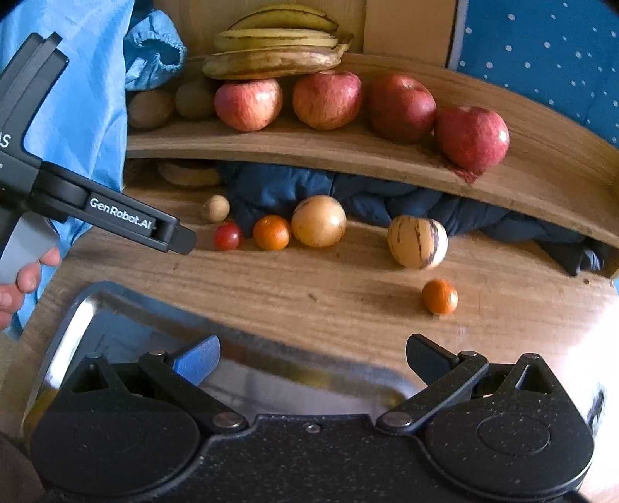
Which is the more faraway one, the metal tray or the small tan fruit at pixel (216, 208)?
the small tan fruit
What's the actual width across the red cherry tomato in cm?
2.6 cm
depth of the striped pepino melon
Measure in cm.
21.3 cm
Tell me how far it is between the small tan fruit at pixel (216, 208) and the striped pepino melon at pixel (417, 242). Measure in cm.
18.3 cm
